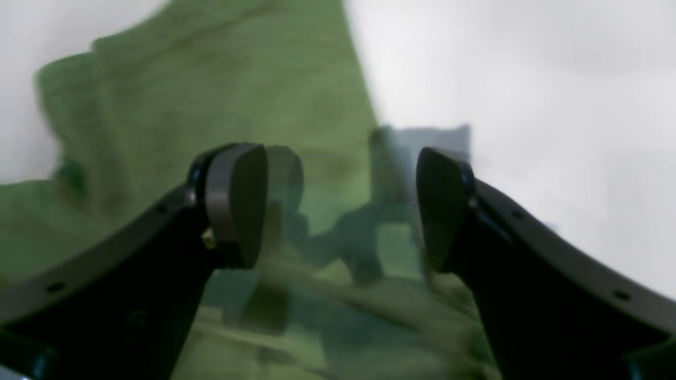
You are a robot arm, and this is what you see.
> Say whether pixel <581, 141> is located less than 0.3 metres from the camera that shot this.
Yes
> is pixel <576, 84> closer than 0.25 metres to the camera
Yes
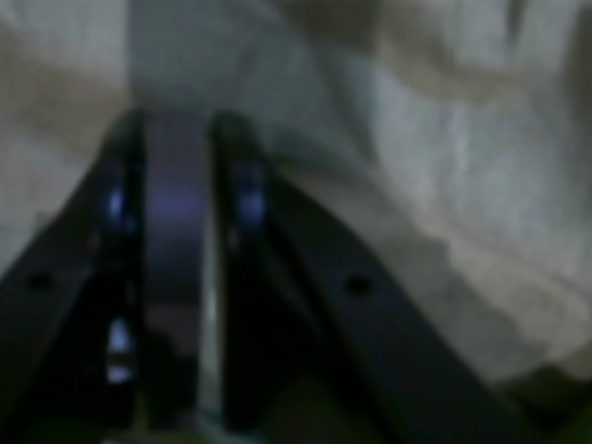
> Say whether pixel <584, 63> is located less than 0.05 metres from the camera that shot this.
No
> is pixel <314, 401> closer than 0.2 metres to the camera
Yes
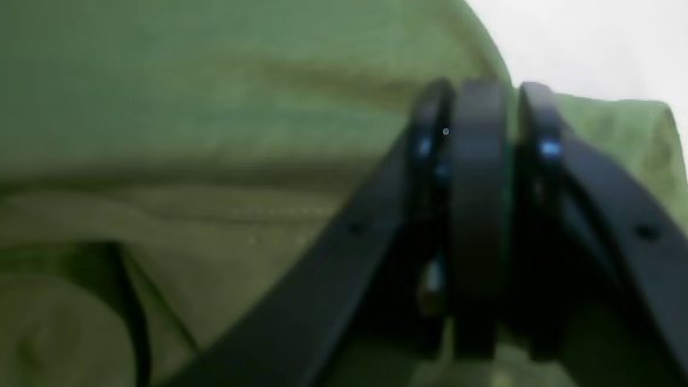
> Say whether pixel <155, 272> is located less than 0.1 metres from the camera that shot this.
No
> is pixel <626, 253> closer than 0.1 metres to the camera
Yes
